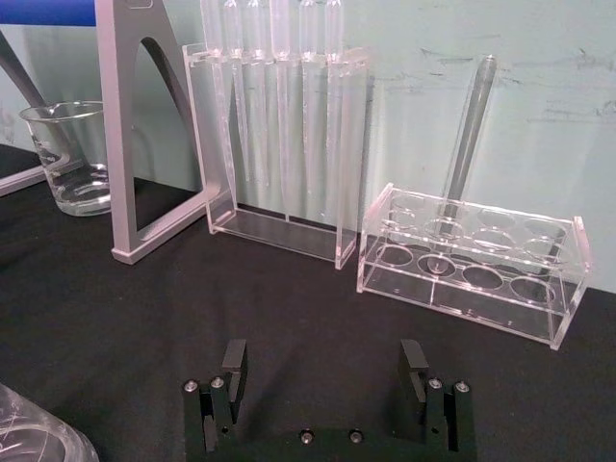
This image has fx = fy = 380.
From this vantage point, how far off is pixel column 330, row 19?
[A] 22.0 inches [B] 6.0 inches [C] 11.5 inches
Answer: C
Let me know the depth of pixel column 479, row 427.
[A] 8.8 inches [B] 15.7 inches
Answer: A
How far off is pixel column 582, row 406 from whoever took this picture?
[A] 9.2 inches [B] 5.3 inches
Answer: A
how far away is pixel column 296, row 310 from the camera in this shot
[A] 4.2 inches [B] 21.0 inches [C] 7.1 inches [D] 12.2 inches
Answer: D
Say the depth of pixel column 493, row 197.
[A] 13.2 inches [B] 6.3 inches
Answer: A
